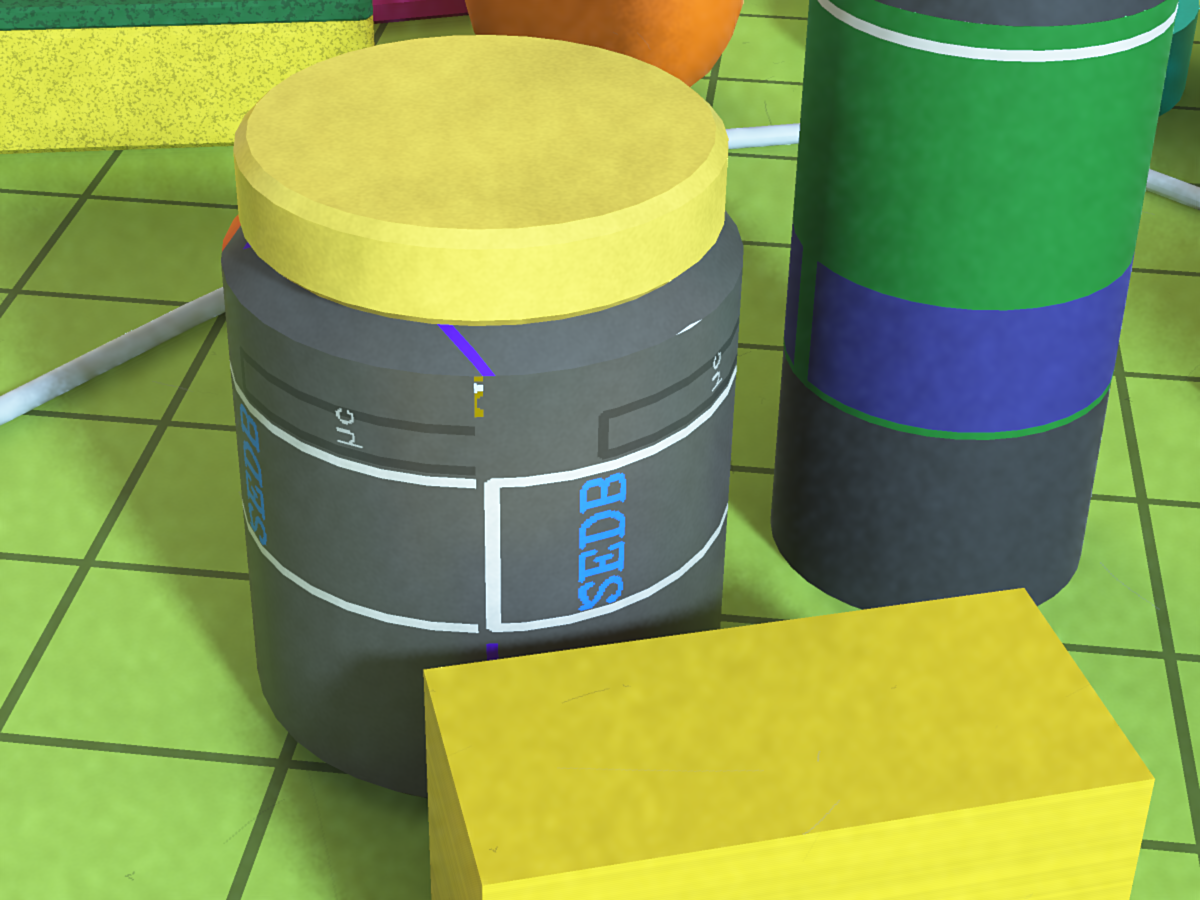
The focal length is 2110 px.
Estimate how far from the lens the spot at pixel (902, 450) is. A rough figure will do. Reply in plain English. From the viewpoint of this photo, the spot at pixel (902, 450) is 37 centimetres away.
Tell me how far it is between the jar at pixel (474, 372) and the spot at pixel (682, 327). A rough figure will do. Reply in plain English. The segment joining the jar at pixel (474, 372) and the spot at pixel (682, 327) has a length of 3 centimetres.
I want to know how far the jar at pixel (474, 372) is from the camera. A rough figure will do. Reply in plain English. Along the camera's viewing axis, the jar at pixel (474, 372) is 29 centimetres out.
Tell me the distance from the viewpoint to the spot at pixel (682, 327). A rough figure will do. Reply in plain English. The camera sees the spot at pixel (682, 327) at a depth of 30 centimetres.
How much is the distance from the spot at pixel (875, 108) to the spot at pixel (1022, 609)? A rough figure will do. Reply in plain English. A straight line from the spot at pixel (875, 108) to the spot at pixel (1022, 609) would be 8 centimetres long.
how far away is the spot at pixel (726, 850) from the camera in this shot
A rough figure will do. Reply in plain English. From the viewpoint of this photo, the spot at pixel (726, 850) is 27 centimetres away.
How far into the scene is the spot at pixel (1022, 609), counting from the camera? A rough figure will do. Reply in plain English. From where the picture was taken, the spot at pixel (1022, 609) is about 31 centimetres away.
